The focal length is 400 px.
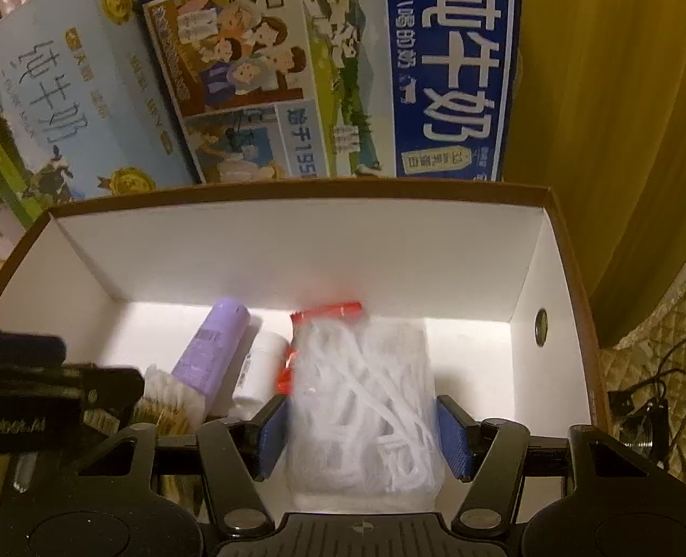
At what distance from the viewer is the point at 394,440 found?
0.120 metres

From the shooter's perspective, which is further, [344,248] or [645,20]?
[645,20]

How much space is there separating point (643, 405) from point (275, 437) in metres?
0.563

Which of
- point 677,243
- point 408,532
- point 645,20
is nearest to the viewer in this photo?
point 408,532

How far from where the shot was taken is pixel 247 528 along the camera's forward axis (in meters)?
0.053

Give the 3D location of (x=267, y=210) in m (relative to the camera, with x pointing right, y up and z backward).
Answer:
(-0.042, 0.038, -0.218)

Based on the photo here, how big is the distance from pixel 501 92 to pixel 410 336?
0.229m

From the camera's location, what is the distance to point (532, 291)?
21.0 centimetres

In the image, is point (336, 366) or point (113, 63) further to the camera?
point (113, 63)

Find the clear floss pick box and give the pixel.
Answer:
(363, 403)

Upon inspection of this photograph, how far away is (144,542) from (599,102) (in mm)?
512

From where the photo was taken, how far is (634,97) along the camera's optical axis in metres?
0.345

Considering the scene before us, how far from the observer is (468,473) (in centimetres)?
9.3

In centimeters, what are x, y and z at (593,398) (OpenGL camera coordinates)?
(8.9, -4.2, -11.8)

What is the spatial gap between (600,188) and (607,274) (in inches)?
8.05

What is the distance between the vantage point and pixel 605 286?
605mm

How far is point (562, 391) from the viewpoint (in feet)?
0.487

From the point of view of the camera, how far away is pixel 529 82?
1.160 feet
